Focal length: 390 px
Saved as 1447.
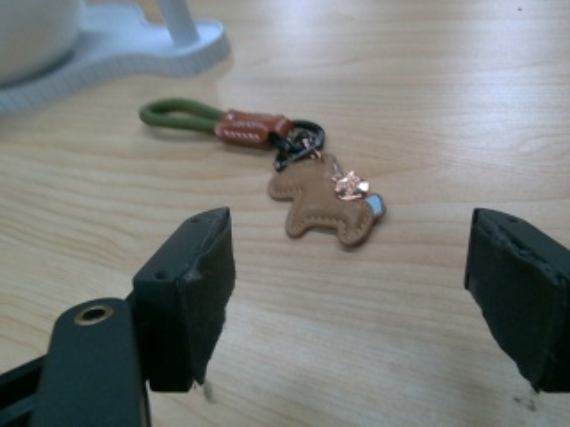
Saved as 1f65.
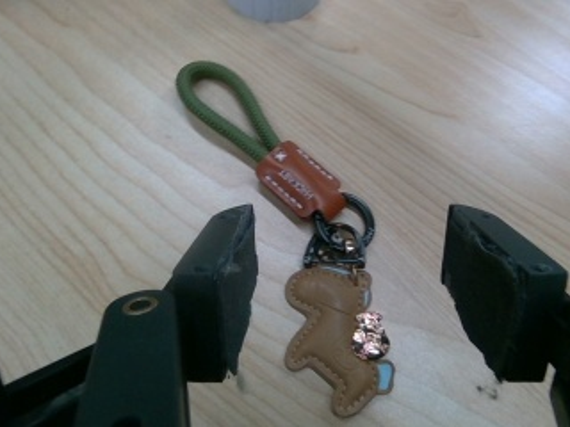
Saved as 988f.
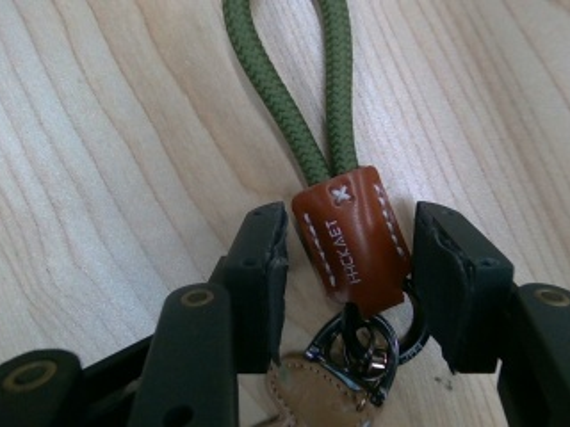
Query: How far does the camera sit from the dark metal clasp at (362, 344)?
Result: Close to 4 in.
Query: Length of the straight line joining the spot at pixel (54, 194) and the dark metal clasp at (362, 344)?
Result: Estimated: 4 in.
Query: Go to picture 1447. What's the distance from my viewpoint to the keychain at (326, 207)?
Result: Maybe 6 in.
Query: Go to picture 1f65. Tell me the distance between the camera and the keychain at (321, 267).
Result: I'd say 6 in.
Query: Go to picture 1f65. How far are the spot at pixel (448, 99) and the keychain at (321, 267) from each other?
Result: That's roughly 5 in.
